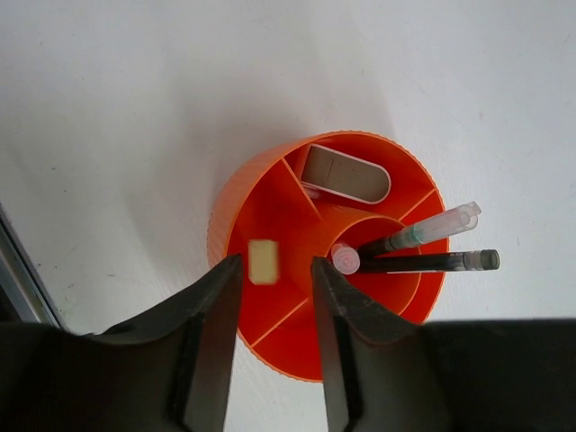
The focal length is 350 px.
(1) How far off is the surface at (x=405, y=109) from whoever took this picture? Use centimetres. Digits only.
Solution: 30.7
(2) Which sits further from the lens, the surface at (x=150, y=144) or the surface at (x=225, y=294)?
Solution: surface at (x=150, y=144)
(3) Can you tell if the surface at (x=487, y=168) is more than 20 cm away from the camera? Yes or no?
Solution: yes
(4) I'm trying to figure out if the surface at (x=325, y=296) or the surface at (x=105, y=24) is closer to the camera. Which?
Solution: surface at (x=325, y=296)
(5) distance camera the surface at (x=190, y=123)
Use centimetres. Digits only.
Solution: 24.7
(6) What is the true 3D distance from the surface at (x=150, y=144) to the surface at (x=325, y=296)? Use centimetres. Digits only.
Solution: 19.2
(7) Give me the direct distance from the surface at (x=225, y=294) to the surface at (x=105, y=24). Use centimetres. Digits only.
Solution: 20.9
